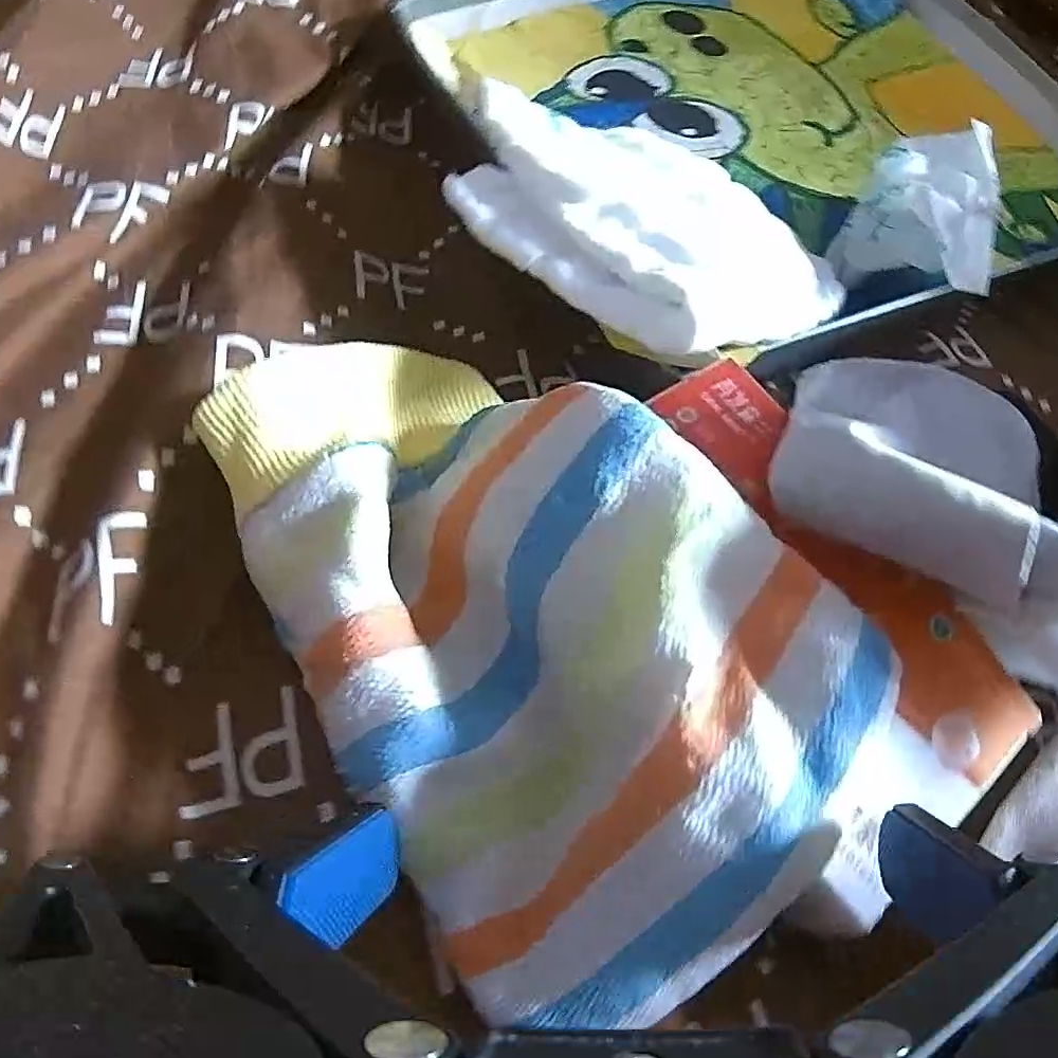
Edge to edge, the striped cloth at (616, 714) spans 0.100 metres.
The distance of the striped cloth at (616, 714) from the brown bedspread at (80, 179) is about 0.255 metres.
